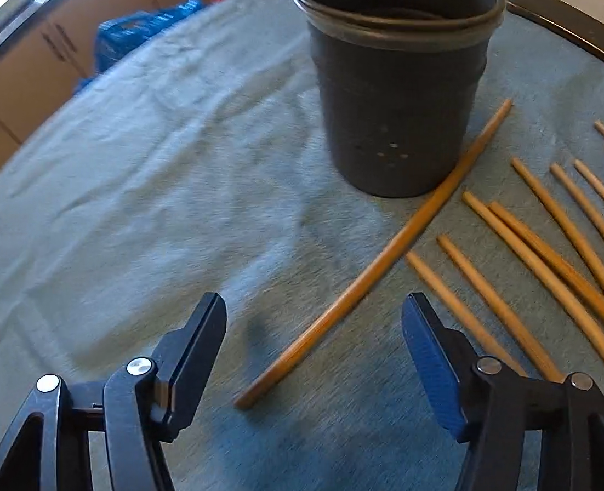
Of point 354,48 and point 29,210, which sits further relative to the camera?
point 29,210

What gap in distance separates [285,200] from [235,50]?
0.176m

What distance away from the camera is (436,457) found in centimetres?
11.3

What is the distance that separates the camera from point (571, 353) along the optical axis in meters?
0.114

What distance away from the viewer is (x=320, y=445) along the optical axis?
0.125 metres

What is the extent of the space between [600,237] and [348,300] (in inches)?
5.68

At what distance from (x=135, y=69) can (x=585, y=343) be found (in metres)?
0.428

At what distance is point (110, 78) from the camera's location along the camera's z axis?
297 mm

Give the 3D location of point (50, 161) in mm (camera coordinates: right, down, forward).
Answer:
(-249, -75, 257)

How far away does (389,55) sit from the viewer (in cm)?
9.0

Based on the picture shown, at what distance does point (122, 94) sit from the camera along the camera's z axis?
0.894 ft

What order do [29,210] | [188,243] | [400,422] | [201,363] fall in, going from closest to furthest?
[201,363]
[400,422]
[188,243]
[29,210]

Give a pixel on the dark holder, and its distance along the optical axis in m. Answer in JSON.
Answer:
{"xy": [397, 76], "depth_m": 0.098}

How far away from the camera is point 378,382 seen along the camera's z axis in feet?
0.435

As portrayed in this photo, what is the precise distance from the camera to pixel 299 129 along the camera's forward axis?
0.200 m

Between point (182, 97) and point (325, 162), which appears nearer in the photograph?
point (325, 162)

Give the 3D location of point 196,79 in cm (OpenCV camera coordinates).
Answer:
(-9.1, -13.8, 25.1)
